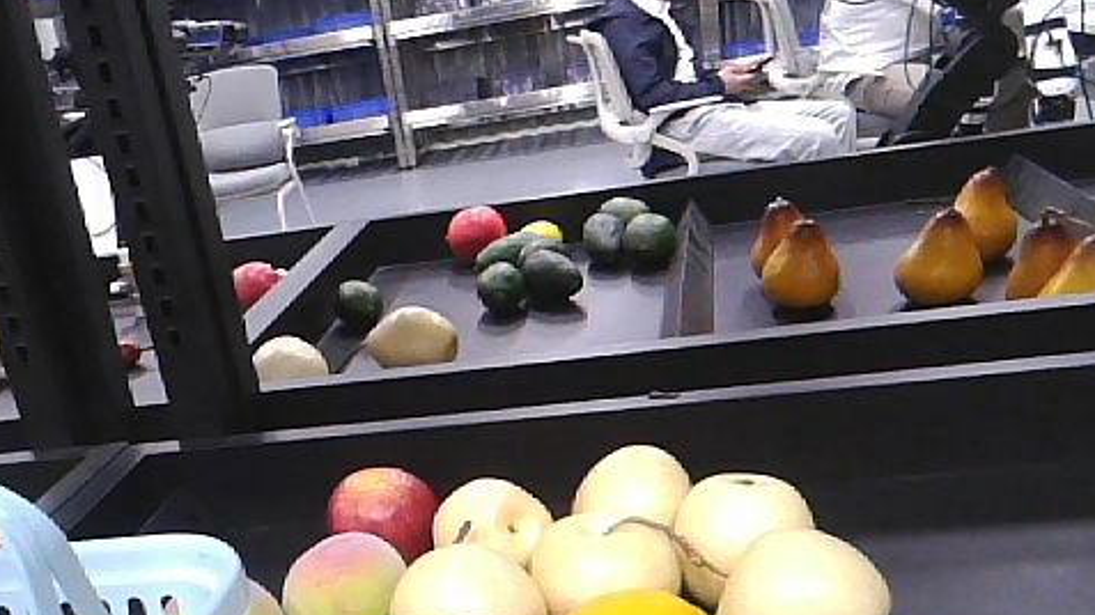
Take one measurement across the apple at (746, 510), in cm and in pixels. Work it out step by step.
Actual size ~ 7.9 cm
Endpoints: (682, 565), (784, 479)
Size in the image = sqrt((784 - 682)**2 + (565 - 479)**2) = 133 px
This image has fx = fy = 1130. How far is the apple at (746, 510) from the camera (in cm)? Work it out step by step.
Distance = focal length * actual size / size in the image = 1130 * 7.9 / 133 = 67.1 cm
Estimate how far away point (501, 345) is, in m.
1.20
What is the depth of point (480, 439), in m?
0.82
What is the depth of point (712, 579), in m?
0.62
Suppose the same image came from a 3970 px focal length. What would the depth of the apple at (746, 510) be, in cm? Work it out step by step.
Distance = focal length * actual size / size in the image = 3970 * 7.9 / 133 = 235.8 cm
